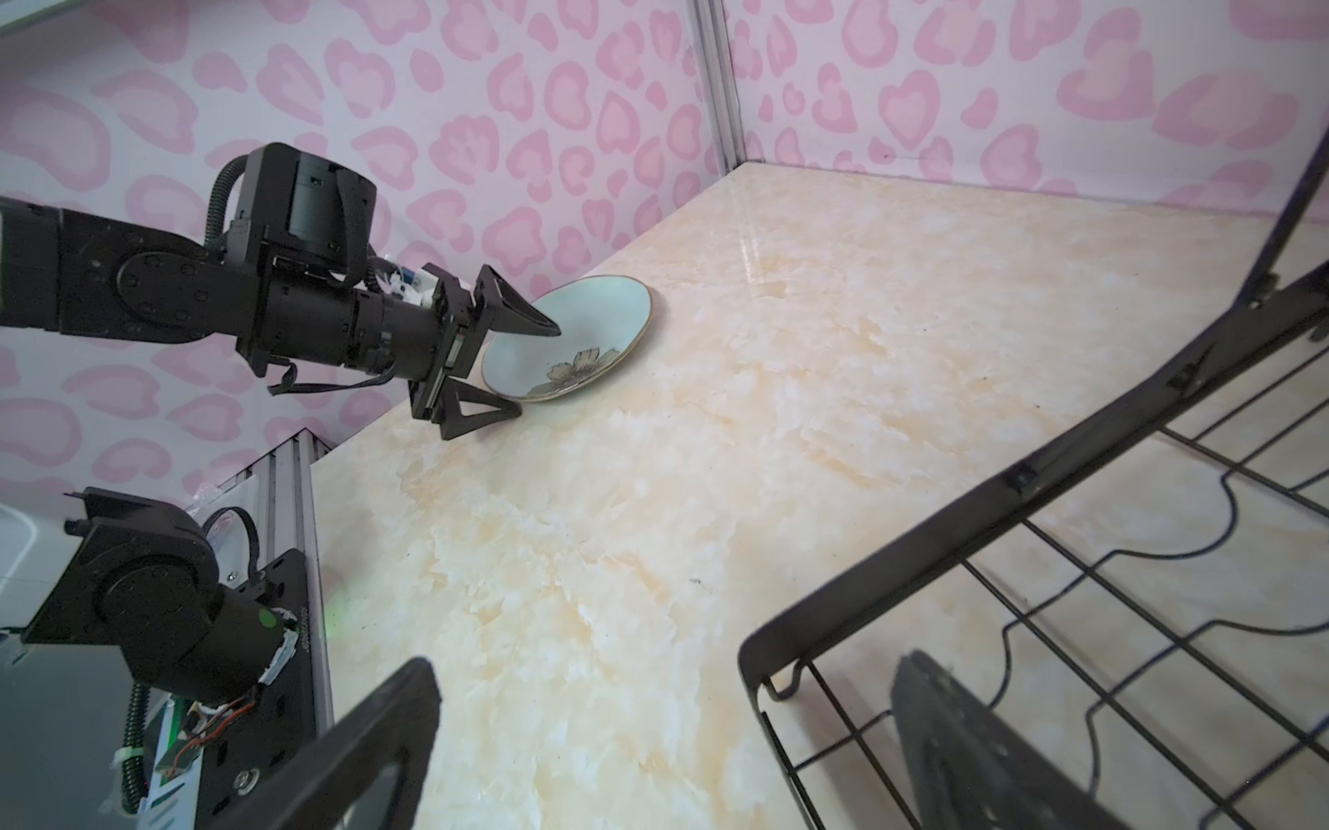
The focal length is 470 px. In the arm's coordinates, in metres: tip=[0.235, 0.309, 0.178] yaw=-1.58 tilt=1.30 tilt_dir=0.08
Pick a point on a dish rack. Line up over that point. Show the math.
Dish rack: at (1183, 704)
Spot straight below the gripper: (779, 823)
Offset right in the picture ≈ 0.166 m
Offset up in the picture ≈ 0.025 m
Picture right, in the arm's axes = (cos(yaw), sin(yaw)) = (cos(-1.58), sin(-1.58)) = (-0.009, -1.000)
Picture up, in the arm's axes = (-sin(yaw), cos(yaw)) = (1.000, -0.009)
Move = offset right · picture right + offset up · picture up = 0.166 · (-0.009, -1.000) + 0.025 · (1.000, -0.009) = (0.024, -0.166) m
New position = tip + move = (0.235, 0.309) + (0.024, -0.166) = (0.259, 0.143) m
Length of the move = √(0.024² + (-0.166)²) = 0.168 m
Lined up to begin with (within 0.02 m)? 0.168 ≥ 0.02, so no
